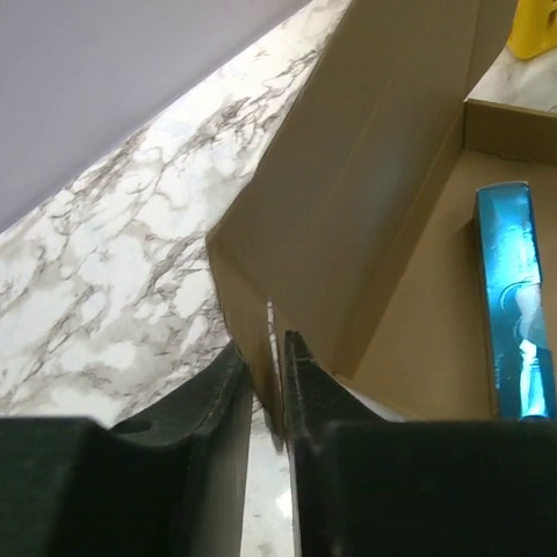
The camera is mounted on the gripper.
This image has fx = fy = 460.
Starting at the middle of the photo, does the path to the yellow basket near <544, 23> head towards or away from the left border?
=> away from
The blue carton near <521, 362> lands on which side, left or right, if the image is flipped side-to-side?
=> left
